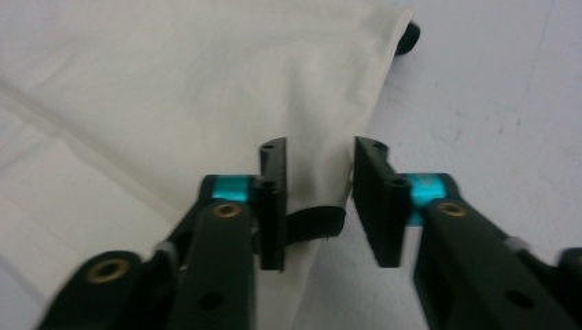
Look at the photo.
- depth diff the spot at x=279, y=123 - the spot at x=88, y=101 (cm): -3.2
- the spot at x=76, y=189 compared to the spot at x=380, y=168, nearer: spot at x=380, y=168
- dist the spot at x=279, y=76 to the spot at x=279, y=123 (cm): 3.1
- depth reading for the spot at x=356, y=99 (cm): 13.5
